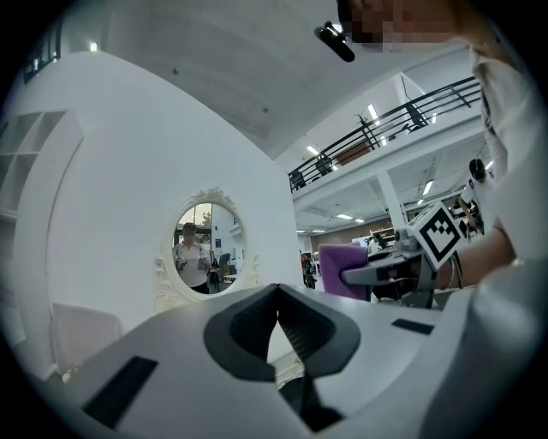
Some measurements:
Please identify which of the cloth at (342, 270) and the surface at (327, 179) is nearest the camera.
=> the cloth at (342, 270)
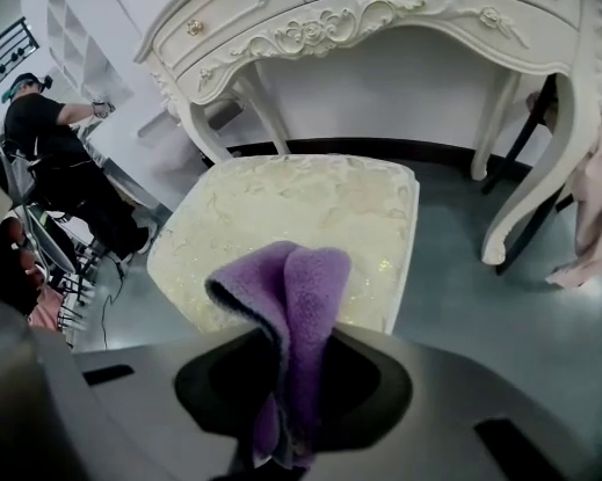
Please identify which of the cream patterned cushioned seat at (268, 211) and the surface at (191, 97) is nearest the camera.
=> the cream patterned cushioned seat at (268, 211)
